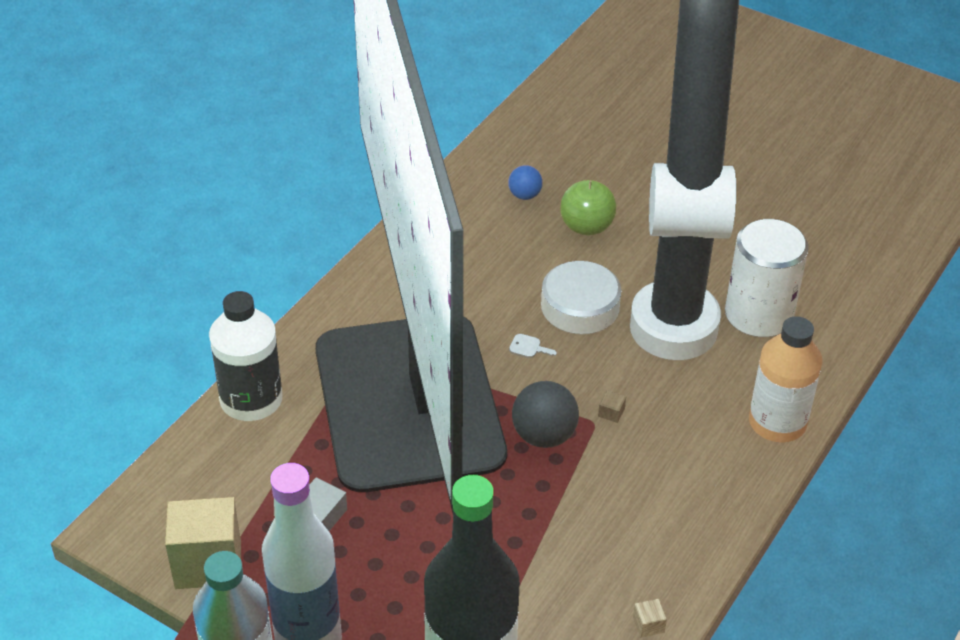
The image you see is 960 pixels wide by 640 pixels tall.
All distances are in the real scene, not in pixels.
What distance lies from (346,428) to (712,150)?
0.454 meters

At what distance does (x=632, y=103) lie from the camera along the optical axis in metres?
2.003

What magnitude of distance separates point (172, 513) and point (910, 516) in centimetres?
154.4

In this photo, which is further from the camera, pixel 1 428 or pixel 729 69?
pixel 1 428

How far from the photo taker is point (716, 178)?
1566 millimetres

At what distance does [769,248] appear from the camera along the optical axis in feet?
5.445

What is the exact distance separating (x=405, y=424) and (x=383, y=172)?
0.847 ft

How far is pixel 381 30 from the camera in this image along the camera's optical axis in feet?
4.578

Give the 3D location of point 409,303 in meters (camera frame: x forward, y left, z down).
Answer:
(1.473, 0.064, -0.015)

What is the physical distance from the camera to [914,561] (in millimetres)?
2579

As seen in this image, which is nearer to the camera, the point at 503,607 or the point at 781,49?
the point at 503,607

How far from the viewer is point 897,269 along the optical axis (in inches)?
70.83

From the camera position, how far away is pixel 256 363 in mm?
1578

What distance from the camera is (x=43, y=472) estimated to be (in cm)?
268.7

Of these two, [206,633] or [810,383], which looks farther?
[810,383]

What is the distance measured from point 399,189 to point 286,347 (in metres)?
0.342

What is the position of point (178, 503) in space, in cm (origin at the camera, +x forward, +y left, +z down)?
(147.0, 27.5, 16.8)
